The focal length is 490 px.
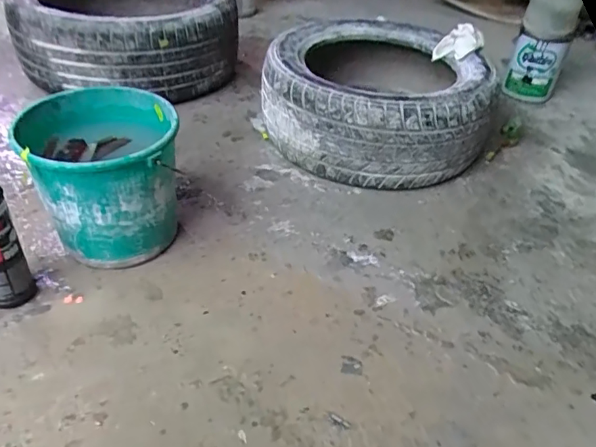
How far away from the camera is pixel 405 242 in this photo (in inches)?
42.12

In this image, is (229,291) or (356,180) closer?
(229,291)

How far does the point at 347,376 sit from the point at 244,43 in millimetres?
1722

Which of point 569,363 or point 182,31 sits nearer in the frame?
point 569,363

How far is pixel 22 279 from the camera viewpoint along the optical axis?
837 millimetres

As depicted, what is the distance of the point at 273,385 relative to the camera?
78.8cm

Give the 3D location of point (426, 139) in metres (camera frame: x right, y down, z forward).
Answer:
(0.299, -0.194, 1.130)

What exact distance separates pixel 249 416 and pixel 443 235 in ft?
1.990

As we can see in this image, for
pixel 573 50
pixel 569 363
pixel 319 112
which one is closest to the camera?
pixel 569 363

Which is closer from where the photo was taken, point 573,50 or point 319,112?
point 319,112

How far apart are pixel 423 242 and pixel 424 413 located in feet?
1.333

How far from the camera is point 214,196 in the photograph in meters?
1.167

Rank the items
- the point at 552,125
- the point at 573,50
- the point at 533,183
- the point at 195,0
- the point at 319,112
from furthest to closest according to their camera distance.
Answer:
the point at 573,50, the point at 195,0, the point at 552,125, the point at 533,183, the point at 319,112

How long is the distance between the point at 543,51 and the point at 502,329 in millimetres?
1147

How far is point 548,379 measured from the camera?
83.4 cm

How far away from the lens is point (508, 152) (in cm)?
143.1

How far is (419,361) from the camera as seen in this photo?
841 millimetres

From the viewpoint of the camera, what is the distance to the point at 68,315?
869 millimetres

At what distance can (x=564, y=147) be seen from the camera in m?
1.499

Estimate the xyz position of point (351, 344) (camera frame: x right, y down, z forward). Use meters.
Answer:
(0.096, 0.214, 0.864)

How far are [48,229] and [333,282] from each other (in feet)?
1.997

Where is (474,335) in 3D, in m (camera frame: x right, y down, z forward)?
(0.322, 0.205, 0.891)

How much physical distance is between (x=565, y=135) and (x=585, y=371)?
38.18 inches
